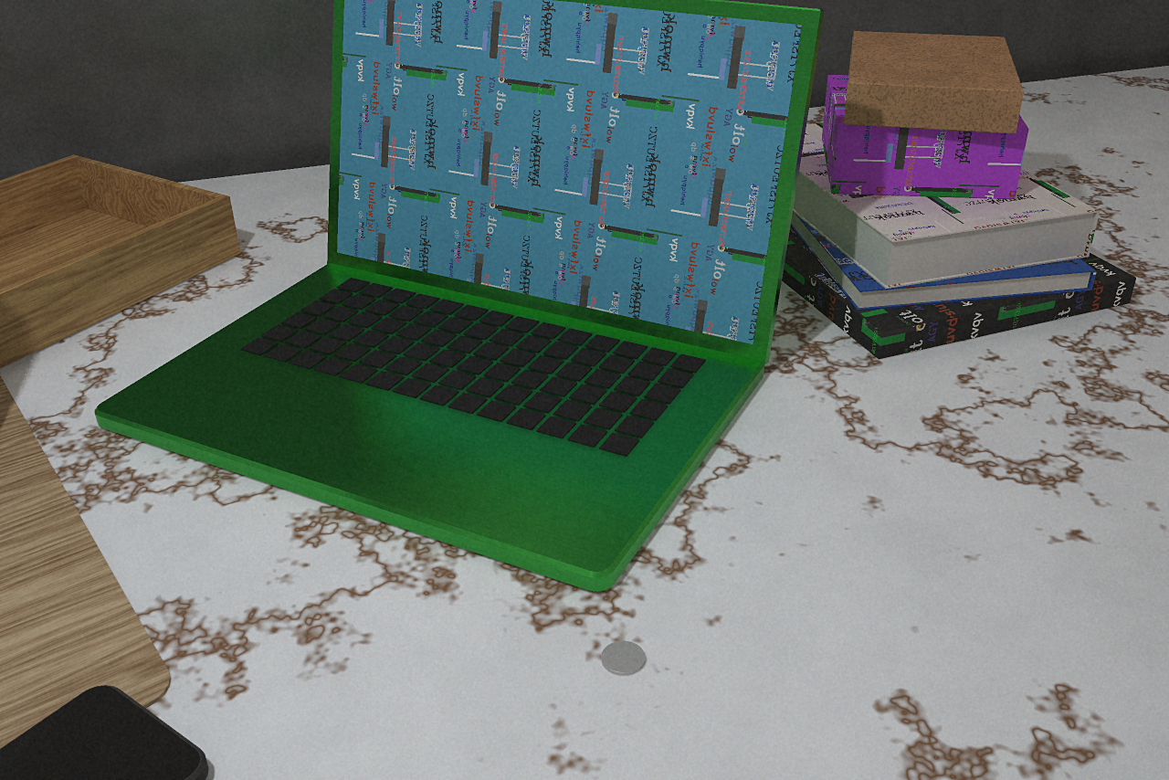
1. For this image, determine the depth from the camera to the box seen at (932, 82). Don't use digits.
Seventy centimetres
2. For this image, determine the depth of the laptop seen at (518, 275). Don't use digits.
Seventy-two centimetres
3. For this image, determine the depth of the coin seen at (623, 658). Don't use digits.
Forty-seven centimetres
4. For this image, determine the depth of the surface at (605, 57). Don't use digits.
Sixty-six centimetres
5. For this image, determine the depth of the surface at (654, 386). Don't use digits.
Sixty-four centimetres
